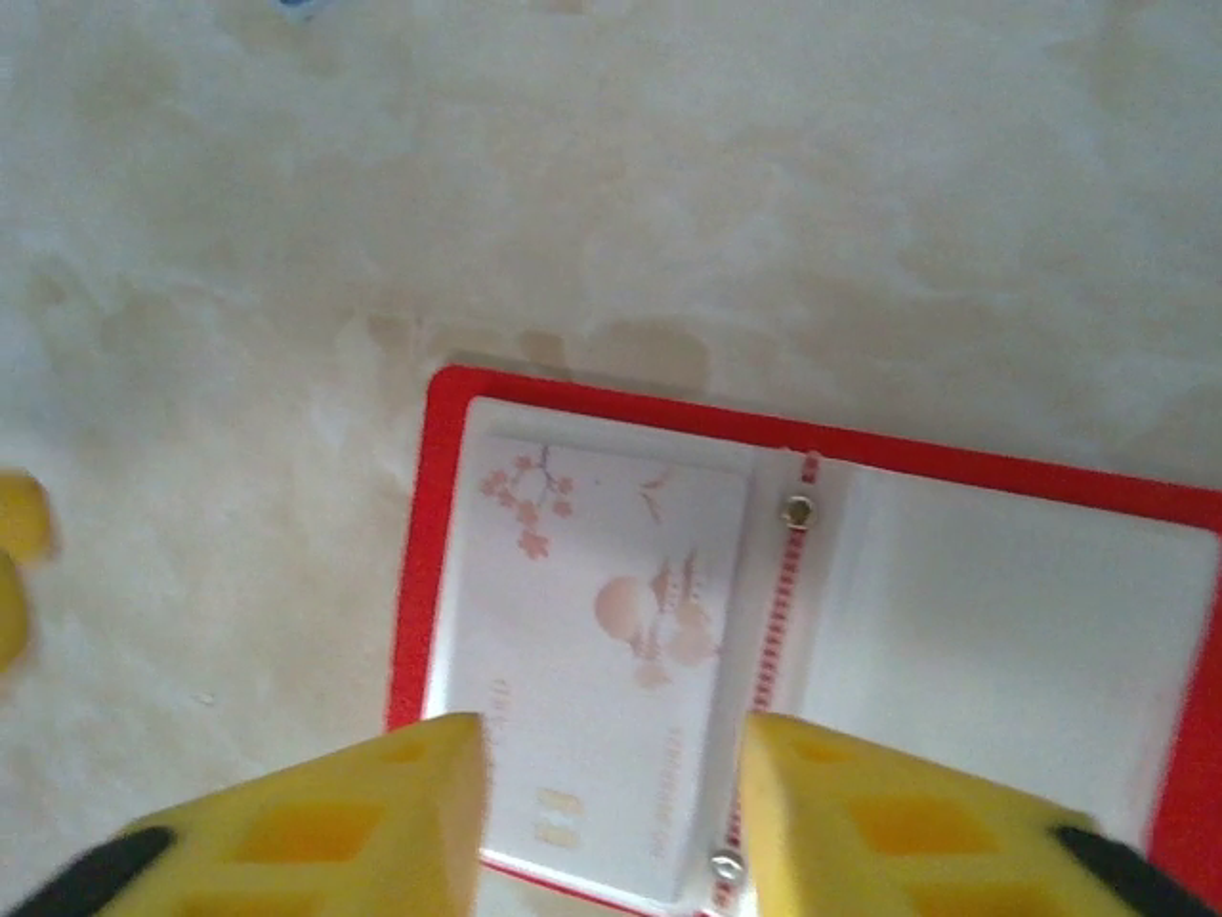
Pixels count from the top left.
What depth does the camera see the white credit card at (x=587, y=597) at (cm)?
14.7
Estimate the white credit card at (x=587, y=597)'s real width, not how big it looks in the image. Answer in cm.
5.4
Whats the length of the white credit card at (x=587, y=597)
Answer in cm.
8.8
